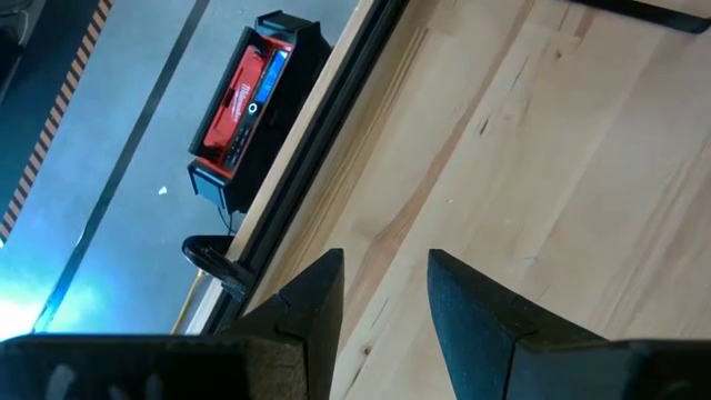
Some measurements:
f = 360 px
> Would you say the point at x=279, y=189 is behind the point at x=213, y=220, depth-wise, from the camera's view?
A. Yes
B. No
B.
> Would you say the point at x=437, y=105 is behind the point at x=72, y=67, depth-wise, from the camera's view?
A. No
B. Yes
A.
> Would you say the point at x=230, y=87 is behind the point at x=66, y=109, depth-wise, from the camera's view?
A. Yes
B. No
B.
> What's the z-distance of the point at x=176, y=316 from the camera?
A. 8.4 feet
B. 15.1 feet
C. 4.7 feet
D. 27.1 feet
C.
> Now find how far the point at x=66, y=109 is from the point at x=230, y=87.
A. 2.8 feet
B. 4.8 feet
B.
